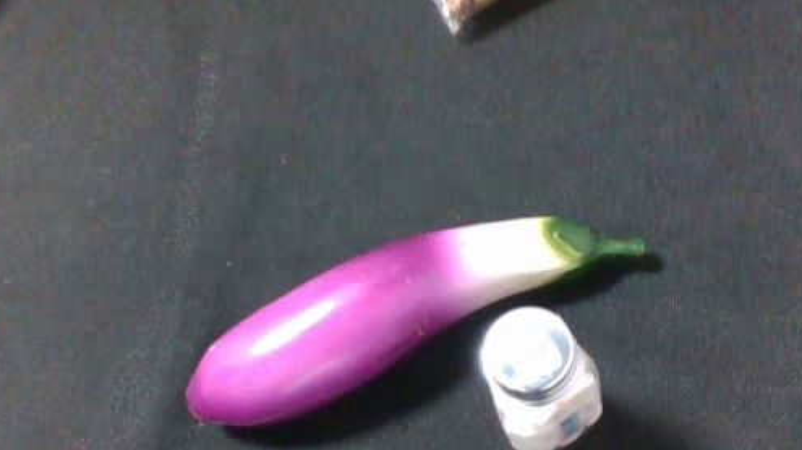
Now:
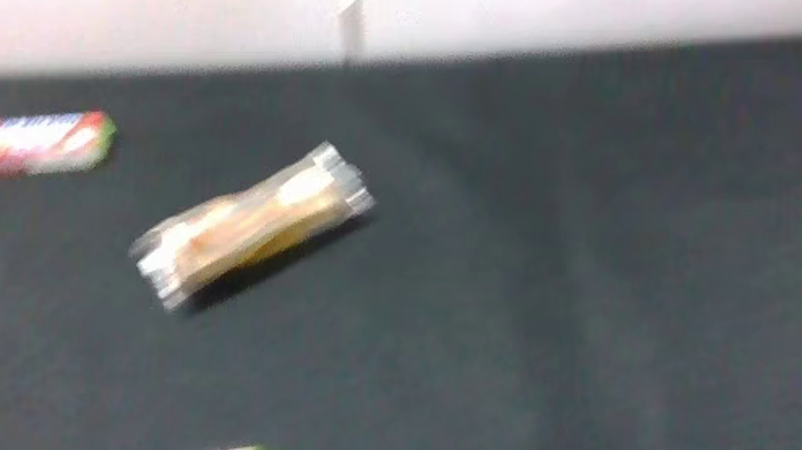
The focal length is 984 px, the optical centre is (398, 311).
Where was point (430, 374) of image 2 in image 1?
[767, 125]
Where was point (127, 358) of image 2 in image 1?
[405, 92]
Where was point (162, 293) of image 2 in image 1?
[442, 11]
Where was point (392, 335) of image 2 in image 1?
[721, 72]
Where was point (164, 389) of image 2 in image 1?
[447, 131]
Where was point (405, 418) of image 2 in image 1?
[732, 181]
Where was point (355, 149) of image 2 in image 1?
out of view
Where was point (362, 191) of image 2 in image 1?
out of view
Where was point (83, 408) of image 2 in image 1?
[361, 150]
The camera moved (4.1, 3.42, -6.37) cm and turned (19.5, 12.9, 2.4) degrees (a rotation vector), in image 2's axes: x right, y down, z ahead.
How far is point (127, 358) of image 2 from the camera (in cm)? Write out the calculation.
Match in image 1: (405, 92)
Lens distortion: small
Corrected for the turn = (405, 92) rotated by (-19.5, -12.9, -2.4) degrees = (177, 436)
Parallax in y = 436 − 358 = 78 px
Pixels from centre = 436 − 311 = 125 px
Depth = (focal length × move down − pixels from centre × move ahead) / parallax = (984 × 3.42 − 125 × (-6.37)) / 78 = (3365.28 − (-796.25)) / 78 = 4161.53 / 78 = 53.4 cm
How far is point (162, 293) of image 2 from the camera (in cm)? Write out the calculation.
Match in image 1: (442, 11)
Lens distortion: small
Corrected for the turn = (442, 11) rotated by (-19.5, -12.9, -2.4) degrees = (214, 357)
Parallax in y = 357 − 293 = 64 px
Pixels from centre = 357 − 311 = 46 px
Depth = (focal length × move down − pixels from centre × move ahead) / parallax = (984 × 3.42 − 46 × (-6.37)) / 64 = (3365.28 − (-293.02)) / 64 = 3658.3 / 64 = 57.2 cm
